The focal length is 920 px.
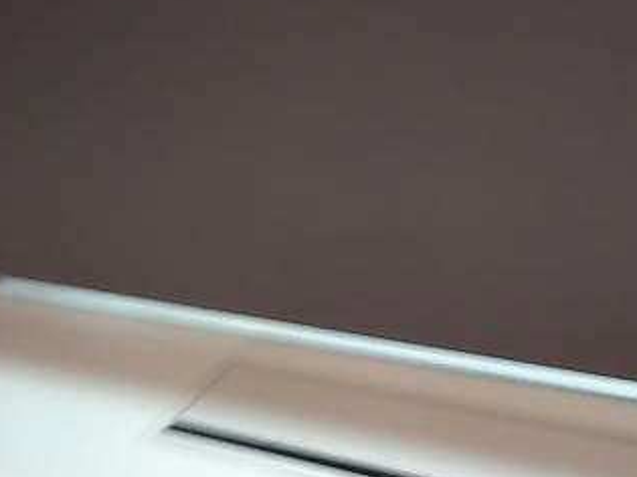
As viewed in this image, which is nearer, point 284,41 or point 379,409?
point 284,41

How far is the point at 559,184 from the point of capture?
0.558 m

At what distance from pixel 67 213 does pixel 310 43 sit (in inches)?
11.71

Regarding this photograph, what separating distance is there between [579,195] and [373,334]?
21.1 centimetres

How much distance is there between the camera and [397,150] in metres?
0.600

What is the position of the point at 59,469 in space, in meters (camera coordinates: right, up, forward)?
(-0.177, -0.159, 0.632)

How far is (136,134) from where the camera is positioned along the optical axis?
2.295 feet

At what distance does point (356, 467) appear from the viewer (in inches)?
23.45

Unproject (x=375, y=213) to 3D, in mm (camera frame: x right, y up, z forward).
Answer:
(39, 17, 635)

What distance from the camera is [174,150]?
69.1 centimetres

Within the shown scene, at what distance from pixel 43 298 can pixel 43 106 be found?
23.1 centimetres

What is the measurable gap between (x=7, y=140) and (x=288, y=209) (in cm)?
25.4

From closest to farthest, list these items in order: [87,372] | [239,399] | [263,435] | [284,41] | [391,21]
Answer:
[391,21] < [284,41] < [263,435] < [239,399] < [87,372]

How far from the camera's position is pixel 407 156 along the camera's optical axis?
59.8 centimetres

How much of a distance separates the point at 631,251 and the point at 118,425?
0.382m

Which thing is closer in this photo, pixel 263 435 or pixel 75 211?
pixel 263 435

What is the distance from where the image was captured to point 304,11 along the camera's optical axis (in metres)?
0.582

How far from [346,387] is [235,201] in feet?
0.531

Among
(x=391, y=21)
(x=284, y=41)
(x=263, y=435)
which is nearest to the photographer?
(x=391, y=21)

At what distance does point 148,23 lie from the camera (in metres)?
0.642

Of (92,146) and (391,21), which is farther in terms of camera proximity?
(92,146)

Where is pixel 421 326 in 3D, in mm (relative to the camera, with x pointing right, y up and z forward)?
(76, -64, 669)

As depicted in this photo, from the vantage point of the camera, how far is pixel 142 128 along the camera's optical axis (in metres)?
0.695
